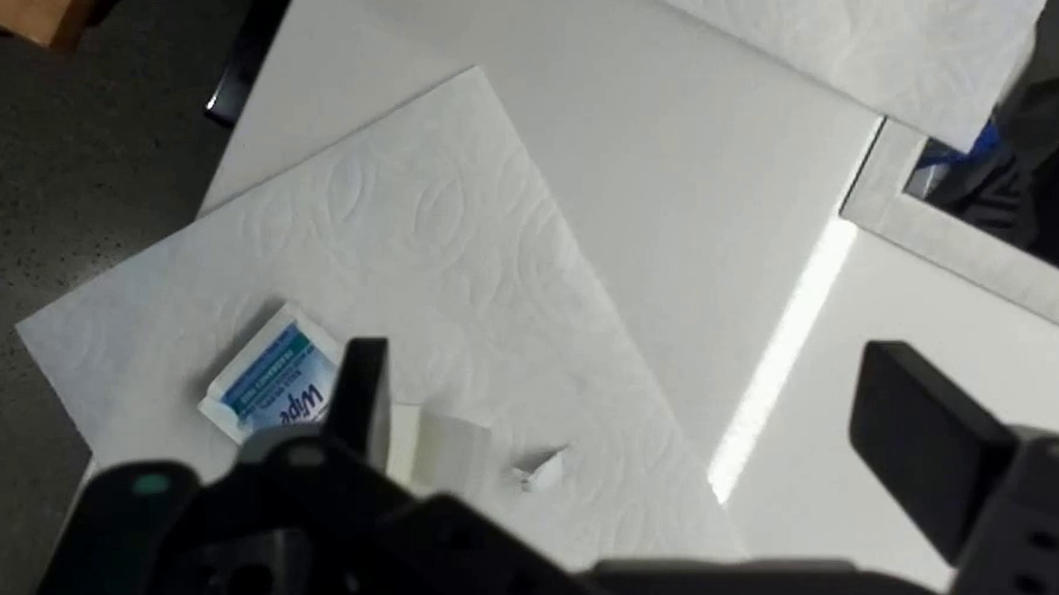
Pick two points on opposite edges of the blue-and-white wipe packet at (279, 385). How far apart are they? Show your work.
Actual size ≈ 4.8 cm
Endpoints: (232, 437), (327, 334)
Apparent size = √((327 - 232)² + (437 - 334)²) = 140 px
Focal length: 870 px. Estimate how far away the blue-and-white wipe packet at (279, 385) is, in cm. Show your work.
Distance from the camera = focal length · actual size / apparent size = 870 · 4.8 / 140 = 29.8 cm
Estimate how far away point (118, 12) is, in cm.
117.4
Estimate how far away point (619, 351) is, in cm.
30.8
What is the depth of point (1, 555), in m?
1.264
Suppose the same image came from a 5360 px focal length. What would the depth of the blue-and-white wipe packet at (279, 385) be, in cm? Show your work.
Distance from the camera = focal length · actual size / apparent size = 5360 · 4.8 / 140 = 183.8 cm
